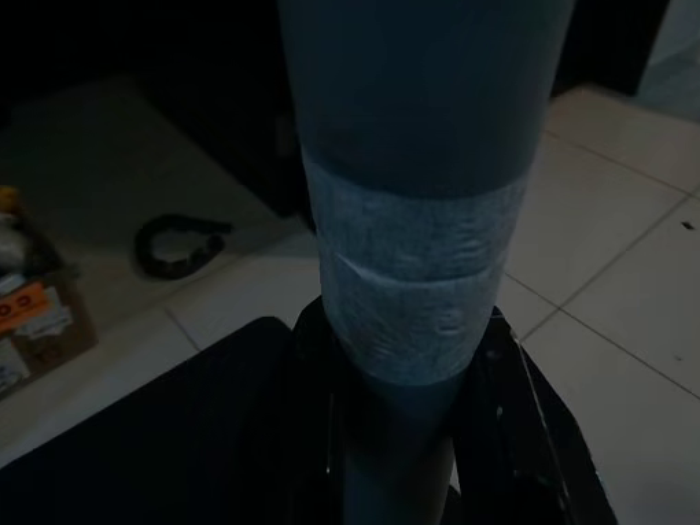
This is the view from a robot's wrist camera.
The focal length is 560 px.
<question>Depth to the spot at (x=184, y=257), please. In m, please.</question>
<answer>I'd say 1.202m.</answer>
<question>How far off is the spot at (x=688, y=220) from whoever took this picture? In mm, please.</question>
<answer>1223mm, roughly.</answer>
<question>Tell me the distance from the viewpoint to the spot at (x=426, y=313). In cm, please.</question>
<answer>Roughly 6.2cm.</answer>
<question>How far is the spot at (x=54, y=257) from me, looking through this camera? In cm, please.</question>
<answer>Roughly 98.7cm.</answer>
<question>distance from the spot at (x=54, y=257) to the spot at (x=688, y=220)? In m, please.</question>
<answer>About 1.310m, straight-line.</answer>
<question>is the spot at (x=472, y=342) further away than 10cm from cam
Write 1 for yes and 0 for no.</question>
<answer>0</answer>
